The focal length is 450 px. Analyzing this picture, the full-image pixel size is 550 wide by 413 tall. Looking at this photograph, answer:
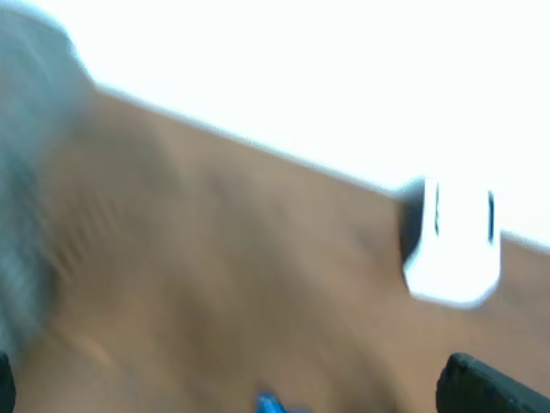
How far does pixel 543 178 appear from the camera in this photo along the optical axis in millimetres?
555

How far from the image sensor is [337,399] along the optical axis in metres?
0.428

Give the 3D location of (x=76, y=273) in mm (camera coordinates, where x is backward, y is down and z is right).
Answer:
(-428, 67, -200)

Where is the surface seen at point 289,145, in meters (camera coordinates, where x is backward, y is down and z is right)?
(-0.612, -0.082, 0.017)

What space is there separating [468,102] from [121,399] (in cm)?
46.3

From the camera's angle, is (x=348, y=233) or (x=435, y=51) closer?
(x=435, y=51)

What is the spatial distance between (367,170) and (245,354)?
0.302 m

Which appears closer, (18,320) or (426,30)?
(18,320)

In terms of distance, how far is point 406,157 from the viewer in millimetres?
581

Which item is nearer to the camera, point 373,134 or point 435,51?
point 435,51

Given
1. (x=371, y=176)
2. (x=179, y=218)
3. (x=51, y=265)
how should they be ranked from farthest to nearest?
(x=371, y=176) > (x=179, y=218) > (x=51, y=265)

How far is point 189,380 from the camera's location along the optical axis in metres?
0.398

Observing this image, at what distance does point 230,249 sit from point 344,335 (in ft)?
0.495

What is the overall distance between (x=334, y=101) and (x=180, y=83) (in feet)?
0.656

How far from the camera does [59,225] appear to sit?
454mm

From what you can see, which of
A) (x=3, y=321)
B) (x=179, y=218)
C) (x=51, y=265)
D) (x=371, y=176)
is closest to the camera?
(x=3, y=321)

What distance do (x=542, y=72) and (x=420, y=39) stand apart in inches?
4.78

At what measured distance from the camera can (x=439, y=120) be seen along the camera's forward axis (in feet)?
1.753

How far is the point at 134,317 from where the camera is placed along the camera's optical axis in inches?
16.46

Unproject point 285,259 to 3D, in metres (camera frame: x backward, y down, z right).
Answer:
(-0.509, 0.060, 0.010)

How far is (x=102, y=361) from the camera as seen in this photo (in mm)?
385

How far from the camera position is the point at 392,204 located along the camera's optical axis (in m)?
0.608

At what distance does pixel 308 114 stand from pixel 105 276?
312 millimetres
